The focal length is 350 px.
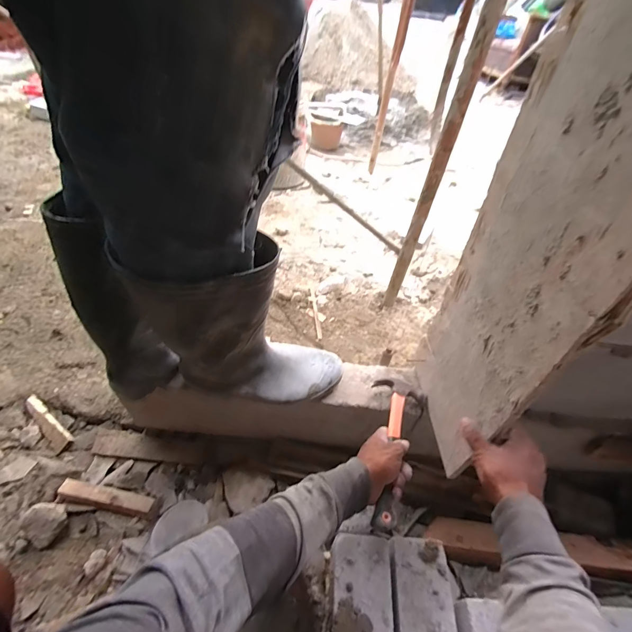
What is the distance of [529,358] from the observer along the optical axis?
371mm

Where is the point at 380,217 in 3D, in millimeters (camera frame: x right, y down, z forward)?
(304, -467, 1650)

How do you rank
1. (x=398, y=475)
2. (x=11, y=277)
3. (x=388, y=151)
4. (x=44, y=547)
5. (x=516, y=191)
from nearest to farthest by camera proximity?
1. (x=516, y=191)
2. (x=398, y=475)
3. (x=44, y=547)
4. (x=11, y=277)
5. (x=388, y=151)

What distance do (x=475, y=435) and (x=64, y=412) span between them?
877 mm

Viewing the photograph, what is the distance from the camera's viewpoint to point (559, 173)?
33.1 centimetres

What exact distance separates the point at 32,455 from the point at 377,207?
157.5 cm

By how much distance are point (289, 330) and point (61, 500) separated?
67.0 centimetres

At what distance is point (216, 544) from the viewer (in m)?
0.35

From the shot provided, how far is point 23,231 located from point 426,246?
157.9 centimetres

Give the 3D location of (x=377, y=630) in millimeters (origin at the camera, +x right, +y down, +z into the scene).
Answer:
(77, 395, 438)

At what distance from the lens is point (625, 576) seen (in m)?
0.65

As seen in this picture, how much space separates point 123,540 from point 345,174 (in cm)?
191.2

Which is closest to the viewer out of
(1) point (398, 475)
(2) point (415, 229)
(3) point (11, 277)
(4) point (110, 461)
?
(1) point (398, 475)

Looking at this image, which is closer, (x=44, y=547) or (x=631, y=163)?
(x=631, y=163)

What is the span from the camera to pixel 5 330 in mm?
967

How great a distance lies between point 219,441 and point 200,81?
741 mm

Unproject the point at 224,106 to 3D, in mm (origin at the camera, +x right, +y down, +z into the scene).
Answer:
(-64, -146, 243)

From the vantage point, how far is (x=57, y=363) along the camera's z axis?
917 millimetres

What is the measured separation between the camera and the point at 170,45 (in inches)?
8.20

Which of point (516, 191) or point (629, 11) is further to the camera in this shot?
point (516, 191)

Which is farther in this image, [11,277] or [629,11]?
[11,277]

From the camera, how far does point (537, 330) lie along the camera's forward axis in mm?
360

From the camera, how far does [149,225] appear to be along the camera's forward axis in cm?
29.3
